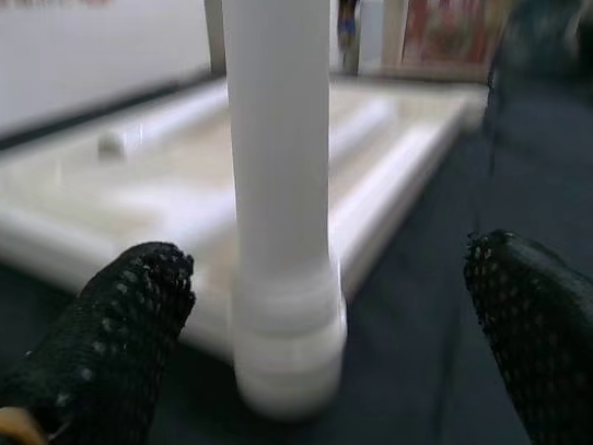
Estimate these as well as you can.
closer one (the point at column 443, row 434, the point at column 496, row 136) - the point at column 443, row 434
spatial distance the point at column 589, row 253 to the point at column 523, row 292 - 28.3cm
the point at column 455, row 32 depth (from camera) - 85.8cm
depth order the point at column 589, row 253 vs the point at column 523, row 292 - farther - the point at column 589, row 253
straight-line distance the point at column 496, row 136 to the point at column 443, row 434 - 42.5cm
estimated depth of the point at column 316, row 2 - 13.7cm
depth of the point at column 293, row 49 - 13.2cm
